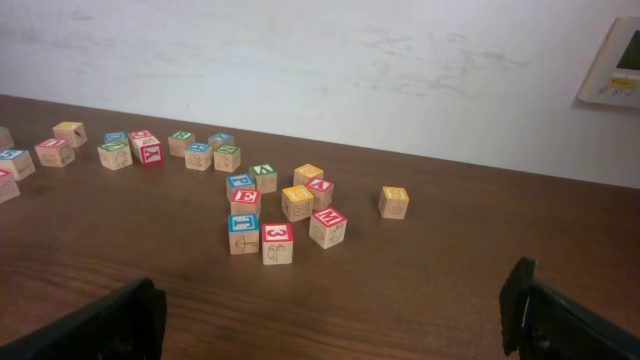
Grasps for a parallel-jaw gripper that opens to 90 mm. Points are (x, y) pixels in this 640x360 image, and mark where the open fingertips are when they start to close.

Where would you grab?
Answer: [[371, 206], [410, 210]]

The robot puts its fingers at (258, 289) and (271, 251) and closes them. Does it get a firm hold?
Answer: No

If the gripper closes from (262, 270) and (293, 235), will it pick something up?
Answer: Yes

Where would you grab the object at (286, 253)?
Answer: [[255, 267], [296, 236]]

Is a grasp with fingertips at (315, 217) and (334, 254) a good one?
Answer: Yes

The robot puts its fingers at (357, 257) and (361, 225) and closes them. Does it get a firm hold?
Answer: No

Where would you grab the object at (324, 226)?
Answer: [[302, 220], [343, 254]]

